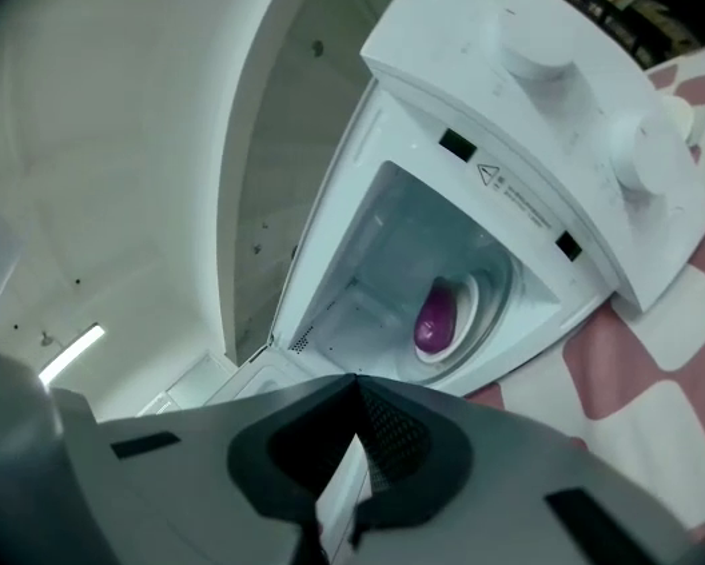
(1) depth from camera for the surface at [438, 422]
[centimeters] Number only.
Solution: 5.9
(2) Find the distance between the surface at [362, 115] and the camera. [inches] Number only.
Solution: 4.4
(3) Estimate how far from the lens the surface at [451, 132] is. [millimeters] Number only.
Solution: 98
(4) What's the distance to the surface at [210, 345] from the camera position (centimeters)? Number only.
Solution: 281.1
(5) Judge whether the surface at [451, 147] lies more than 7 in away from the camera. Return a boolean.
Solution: False
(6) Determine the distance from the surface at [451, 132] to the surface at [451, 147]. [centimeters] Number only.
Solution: 0.9
